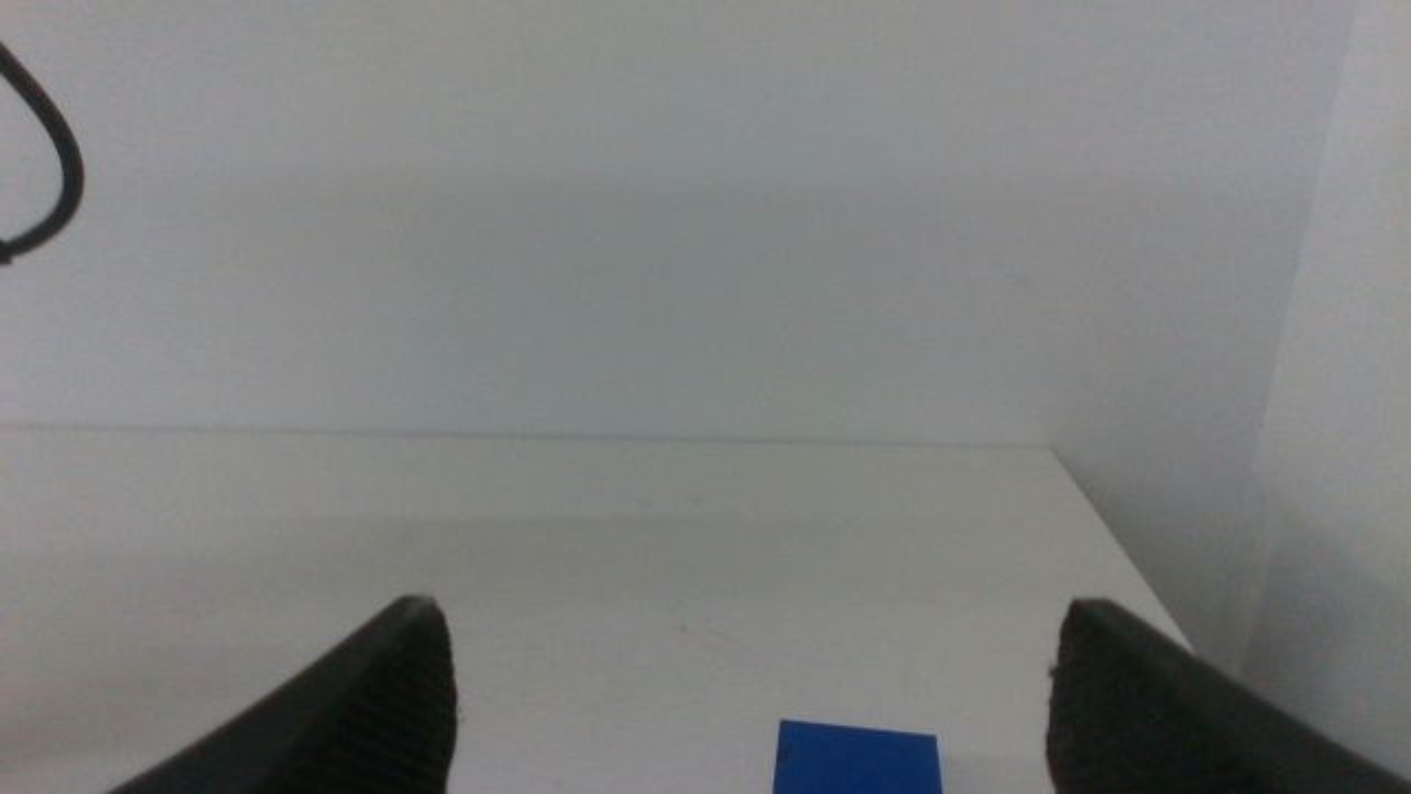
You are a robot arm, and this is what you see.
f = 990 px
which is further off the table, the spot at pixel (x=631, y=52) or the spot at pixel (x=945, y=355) the spot at pixel (x=631, y=52)
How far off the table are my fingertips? roughly 19.0 cm
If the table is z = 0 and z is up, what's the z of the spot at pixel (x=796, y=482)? roughly 0.0 cm
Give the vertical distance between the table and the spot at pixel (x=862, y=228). roughly 14.3 cm
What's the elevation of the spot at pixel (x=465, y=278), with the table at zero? roughly 10.9 cm
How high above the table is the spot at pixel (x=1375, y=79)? roughly 23.2 cm
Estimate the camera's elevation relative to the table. roughly 26.2 cm
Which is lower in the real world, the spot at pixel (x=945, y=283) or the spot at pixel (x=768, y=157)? the spot at pixel (x=945, y=283)
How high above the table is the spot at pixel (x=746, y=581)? roughly 0.0 cm
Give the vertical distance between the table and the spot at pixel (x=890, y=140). roughly 19.5 cm
